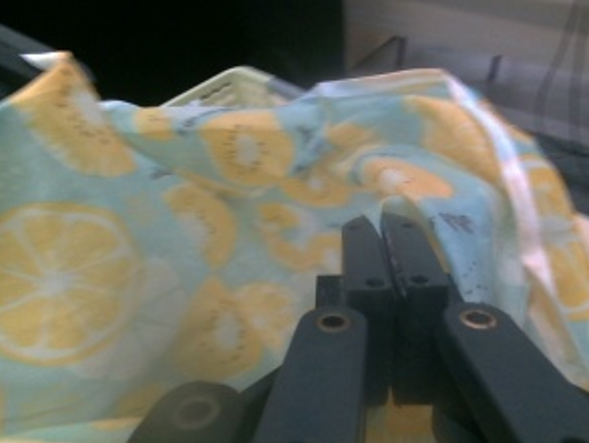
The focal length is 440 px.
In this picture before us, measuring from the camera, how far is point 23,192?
0.13m

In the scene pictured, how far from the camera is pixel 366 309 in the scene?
3.08 inches

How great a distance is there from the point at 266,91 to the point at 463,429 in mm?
169

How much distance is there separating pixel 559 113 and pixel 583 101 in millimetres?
114

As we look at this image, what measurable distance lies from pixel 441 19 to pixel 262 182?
1588mm

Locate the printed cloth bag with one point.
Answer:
(163, 234)

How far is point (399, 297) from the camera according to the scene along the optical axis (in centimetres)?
8.0

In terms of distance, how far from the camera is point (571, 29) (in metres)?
1.22

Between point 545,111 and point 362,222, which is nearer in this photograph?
point 362,222

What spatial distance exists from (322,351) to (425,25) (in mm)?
1733

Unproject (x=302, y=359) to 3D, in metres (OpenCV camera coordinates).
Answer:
(0.001, 0.020, 0.062)

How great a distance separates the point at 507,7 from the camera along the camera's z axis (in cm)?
132.0

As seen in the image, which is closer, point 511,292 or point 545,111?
point 511,292

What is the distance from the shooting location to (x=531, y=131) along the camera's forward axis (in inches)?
55.73

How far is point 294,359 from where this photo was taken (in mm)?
62

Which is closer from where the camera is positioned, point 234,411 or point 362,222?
point 234,411

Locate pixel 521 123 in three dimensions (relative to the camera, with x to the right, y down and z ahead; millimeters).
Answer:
(795, -342, 1455)

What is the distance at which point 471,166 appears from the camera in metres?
0.12
